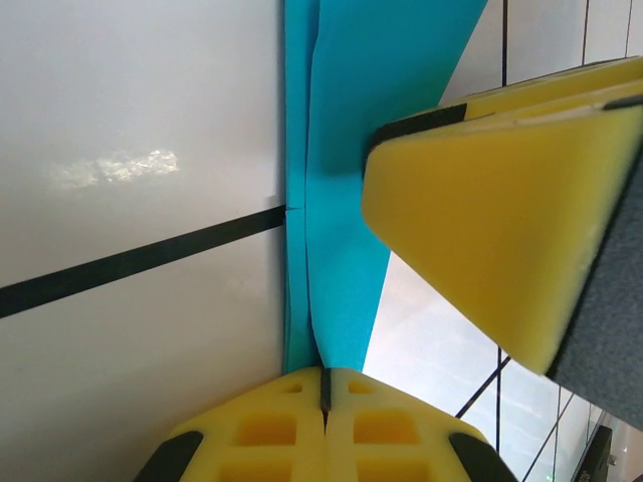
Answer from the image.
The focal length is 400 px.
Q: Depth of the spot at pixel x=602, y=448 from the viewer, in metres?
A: Approximately 0.381 m.
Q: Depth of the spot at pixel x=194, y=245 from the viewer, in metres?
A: Approximately 0.070 m.
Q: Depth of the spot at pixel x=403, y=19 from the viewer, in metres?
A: Approximately 0.092 m.
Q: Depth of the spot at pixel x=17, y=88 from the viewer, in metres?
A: Approximately 0.050 m.
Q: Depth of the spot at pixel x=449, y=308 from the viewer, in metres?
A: Approximately 0.139 m.
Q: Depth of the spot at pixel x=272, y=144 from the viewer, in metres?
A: Approximately 0.078 m.
